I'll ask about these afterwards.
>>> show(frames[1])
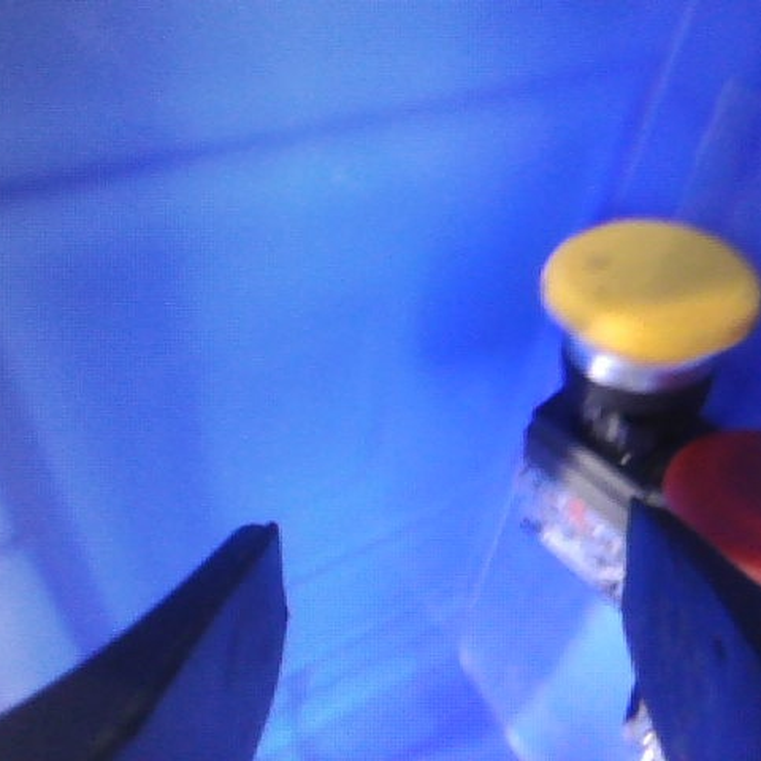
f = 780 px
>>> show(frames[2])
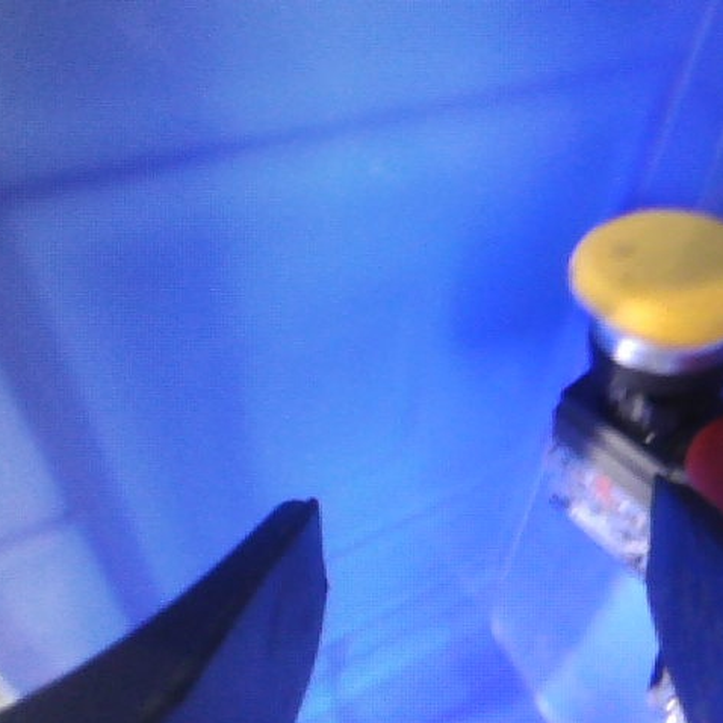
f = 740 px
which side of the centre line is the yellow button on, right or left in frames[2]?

Right

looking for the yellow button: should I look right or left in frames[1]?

Right

